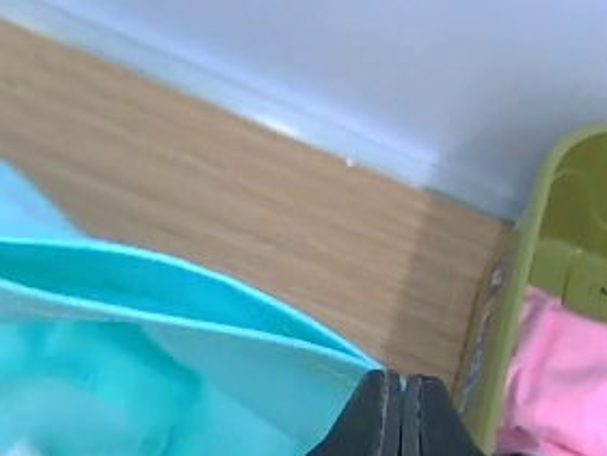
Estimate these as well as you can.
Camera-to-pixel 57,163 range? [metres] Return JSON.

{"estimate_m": 0.660}

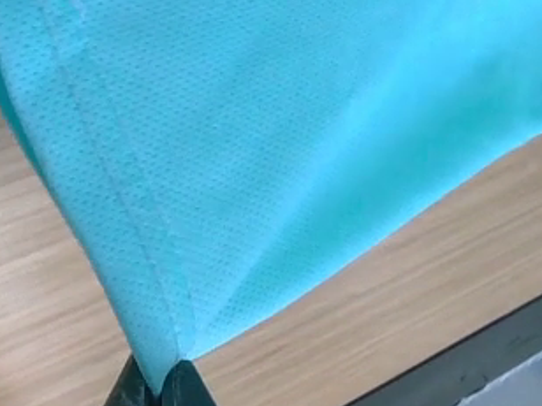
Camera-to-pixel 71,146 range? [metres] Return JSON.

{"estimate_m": 0.140}

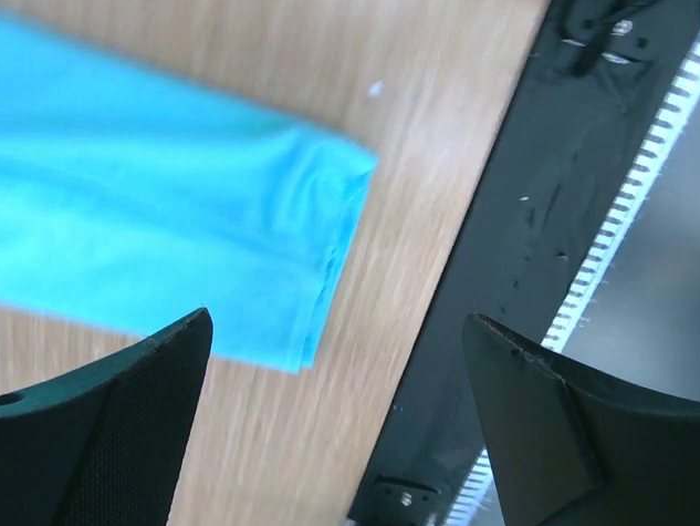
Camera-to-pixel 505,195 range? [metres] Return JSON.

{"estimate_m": 0.325}

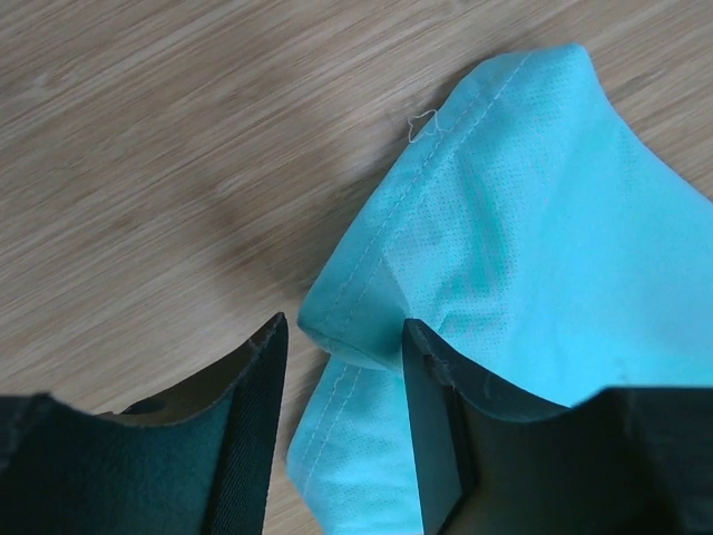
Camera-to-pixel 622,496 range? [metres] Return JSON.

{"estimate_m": 0.037}

